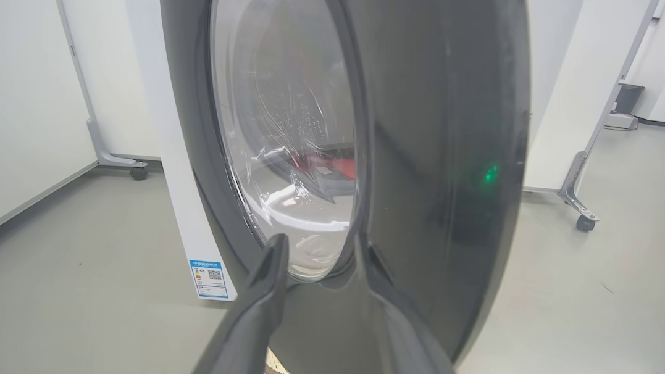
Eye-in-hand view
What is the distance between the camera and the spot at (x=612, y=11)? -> approx. 0.876 m
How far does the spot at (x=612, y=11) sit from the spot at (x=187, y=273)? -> approx. 1.365 m
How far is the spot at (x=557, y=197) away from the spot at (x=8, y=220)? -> approx. 1.937 m
